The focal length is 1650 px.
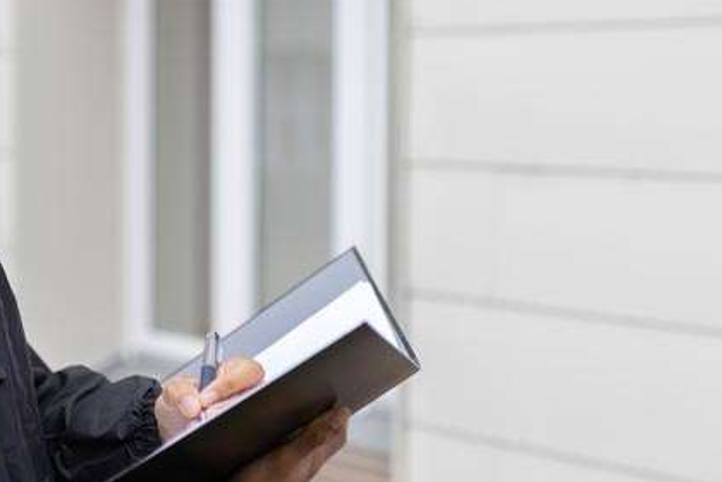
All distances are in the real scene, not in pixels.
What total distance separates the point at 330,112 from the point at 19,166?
1.13m

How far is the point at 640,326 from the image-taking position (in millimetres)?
3755

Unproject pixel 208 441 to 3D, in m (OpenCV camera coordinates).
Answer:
(-0.16, 0.22, 1.79)

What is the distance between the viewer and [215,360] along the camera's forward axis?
7.04 ft

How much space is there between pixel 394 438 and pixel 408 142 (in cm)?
79

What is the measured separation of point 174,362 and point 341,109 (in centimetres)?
121

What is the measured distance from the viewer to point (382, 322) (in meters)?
1.77

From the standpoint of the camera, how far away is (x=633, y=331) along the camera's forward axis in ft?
12.4

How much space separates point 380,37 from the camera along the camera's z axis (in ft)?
16.0

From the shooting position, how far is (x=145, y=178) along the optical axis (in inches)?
225

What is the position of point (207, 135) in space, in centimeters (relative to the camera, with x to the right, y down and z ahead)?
(-52, -36, 554)

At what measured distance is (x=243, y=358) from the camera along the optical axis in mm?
2034

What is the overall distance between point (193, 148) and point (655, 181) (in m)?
2.25

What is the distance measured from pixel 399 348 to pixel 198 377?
52cm

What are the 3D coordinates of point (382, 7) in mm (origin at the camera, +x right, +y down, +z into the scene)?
(64, -692, 4882)

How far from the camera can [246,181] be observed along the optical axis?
5376 millimetres

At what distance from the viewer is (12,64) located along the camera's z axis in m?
5.44

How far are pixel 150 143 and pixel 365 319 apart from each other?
404cm
